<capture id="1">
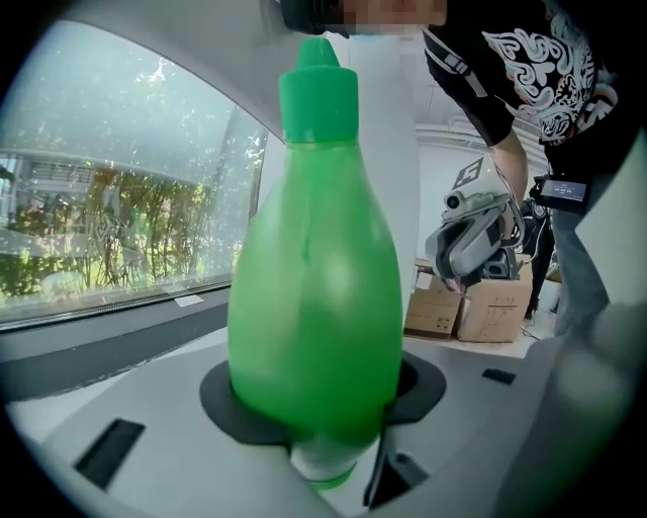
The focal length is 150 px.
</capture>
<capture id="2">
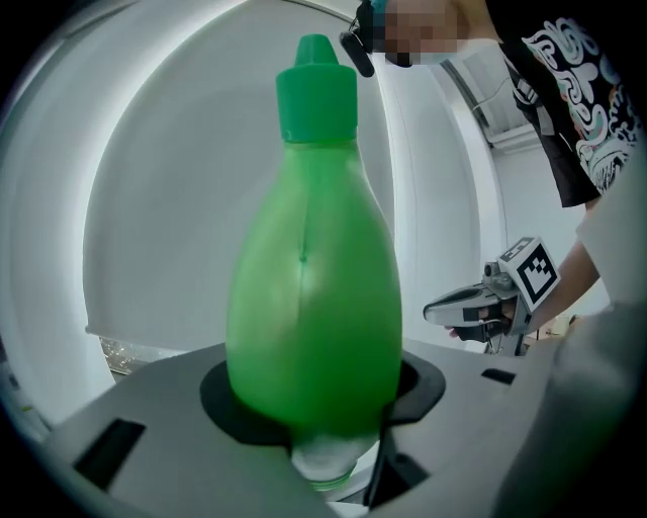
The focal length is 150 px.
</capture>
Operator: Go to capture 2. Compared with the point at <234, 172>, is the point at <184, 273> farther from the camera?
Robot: no
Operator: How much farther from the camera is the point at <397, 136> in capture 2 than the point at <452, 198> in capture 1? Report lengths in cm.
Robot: 24.2 centimetres
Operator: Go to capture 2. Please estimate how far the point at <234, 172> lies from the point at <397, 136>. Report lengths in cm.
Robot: around 51.5 centimetres
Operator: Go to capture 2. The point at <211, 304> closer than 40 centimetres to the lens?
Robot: yes
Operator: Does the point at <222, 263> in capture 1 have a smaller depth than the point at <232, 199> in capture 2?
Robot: no
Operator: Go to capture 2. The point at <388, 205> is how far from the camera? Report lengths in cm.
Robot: around 40.8 centimetres
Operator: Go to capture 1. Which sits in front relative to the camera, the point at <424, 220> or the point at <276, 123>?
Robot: the point at <276, 123>
